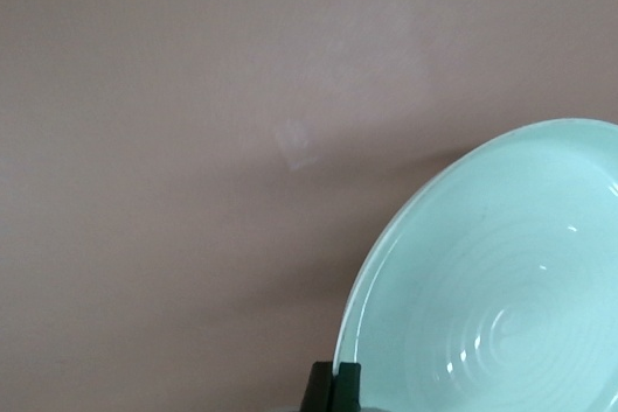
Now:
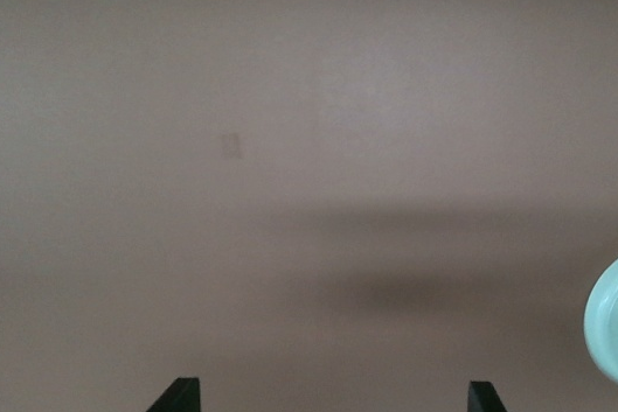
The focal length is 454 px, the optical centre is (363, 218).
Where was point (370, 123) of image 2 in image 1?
[527, 34]
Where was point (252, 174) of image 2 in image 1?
[341, 176]
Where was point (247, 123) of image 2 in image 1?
[311, 92]
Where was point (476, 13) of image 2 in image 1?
out of view
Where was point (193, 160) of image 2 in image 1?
[235, 180]
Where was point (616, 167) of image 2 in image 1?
out of view
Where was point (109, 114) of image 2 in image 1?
[73, 142]
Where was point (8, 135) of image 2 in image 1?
out of view
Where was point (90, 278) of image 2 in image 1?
[125, 402]
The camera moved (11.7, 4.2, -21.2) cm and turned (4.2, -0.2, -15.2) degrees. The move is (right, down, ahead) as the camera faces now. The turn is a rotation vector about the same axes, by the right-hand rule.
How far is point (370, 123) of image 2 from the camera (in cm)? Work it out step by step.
Same point in image 1: (527, 34)
Lens distortion: small
Without the rotation = (527, 34) rotated by (-4.2, 0.2, 15.2) degrees = (562, 119)
Shift in x = 562 - 370 = 192 px
Pixels from centre = 562 - 363 = 199 px
Depth = (focal length × move right - pixels from centre × move ahead) / shift = (454 × 11.7 - 199 × (-21.2)) / 192 = (5311.8 - (-4218.8)) / 192 = 9530.6 / 192 = 49.6 cm
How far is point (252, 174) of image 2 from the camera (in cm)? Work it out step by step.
Same point in image 1: (341, 176)
Lens distortion: small
Without the rotation = (341, 176) rotated by (-4.2, 0.2, 15.2) degrees = (350, 205)
Shift in x = 350 - 252 = 98 px
Pixels from centre = 350 - 363 = -13 px
Depth = (focal length × move right - pixels from centre × move ahead) / shift = (454 × 11.7 - (-13) × (-21.2)) / 98 = (5311.8 - 275.6) / 98 = 5036.2 / 98 = 51.4 cm
